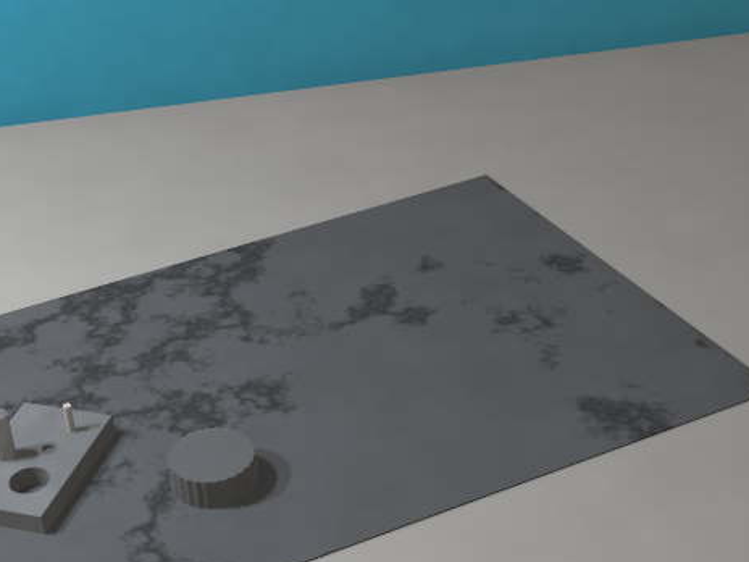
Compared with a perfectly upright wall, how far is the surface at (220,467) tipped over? About 90°.
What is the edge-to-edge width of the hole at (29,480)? About 2.8 centimeters.
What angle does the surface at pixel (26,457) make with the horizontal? About 0°.
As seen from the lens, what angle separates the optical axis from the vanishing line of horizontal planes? About 31°.
